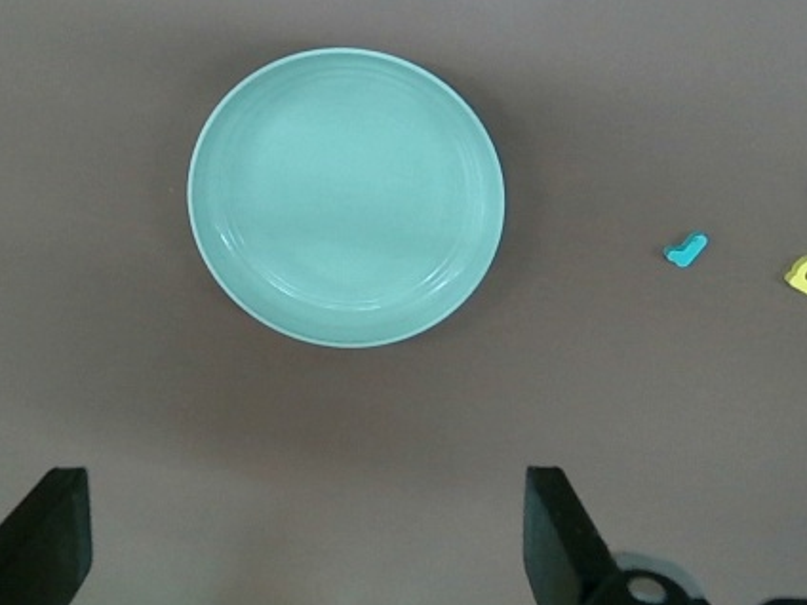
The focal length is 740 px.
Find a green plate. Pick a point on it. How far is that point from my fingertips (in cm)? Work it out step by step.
Where the fingertips would meet: at (309, 483), depth ≈ 16.4 cm
Green plate: at (347, 200), depth ≈ 47.7 cm
Ahead = object depth - fingertip depth = 47.7 - 16.4 = 31.3 cm
Right of the fingertips ≈ 0.5 cm
Down from the fingertips ≈ -6.5 cm
Straight-line distance = sqrt(ahead^2 + right^2 + down^2) = sqrt(31.3^2 + 0.5^2 + (-6.5)^2) = 32.0 cm
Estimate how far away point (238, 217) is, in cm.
48.2
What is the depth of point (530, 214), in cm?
47.7
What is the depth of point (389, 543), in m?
0.570
